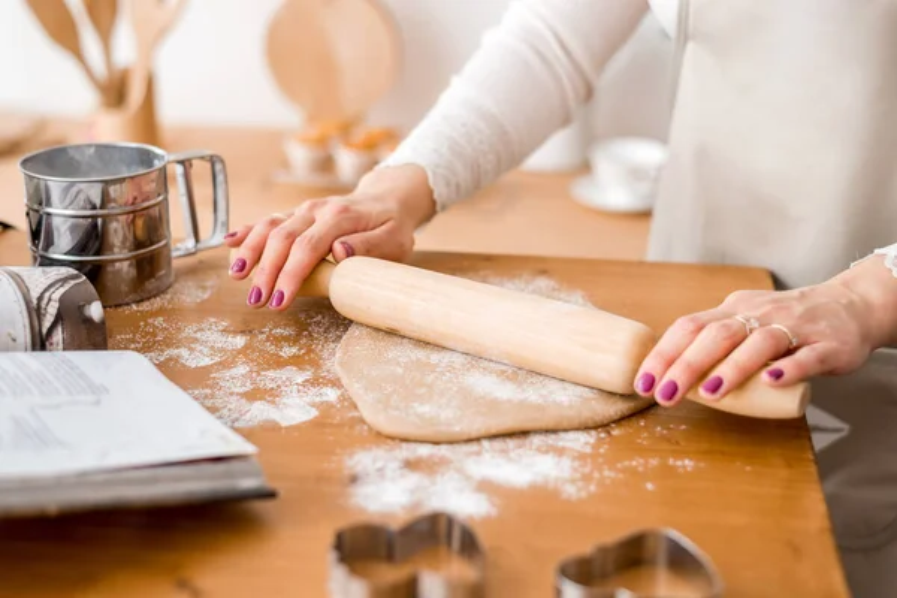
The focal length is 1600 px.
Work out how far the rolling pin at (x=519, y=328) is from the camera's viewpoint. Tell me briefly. Approximately 1.12 meters.
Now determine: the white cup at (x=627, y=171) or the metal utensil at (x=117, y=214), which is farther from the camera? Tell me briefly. The white cup, I'd say.
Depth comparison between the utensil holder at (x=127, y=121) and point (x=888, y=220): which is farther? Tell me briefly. Farther: the utensil holder at (x=127, y=121)
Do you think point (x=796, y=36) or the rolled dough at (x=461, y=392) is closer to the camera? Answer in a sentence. The rolled dough at (x=461, y=392) sits closer.
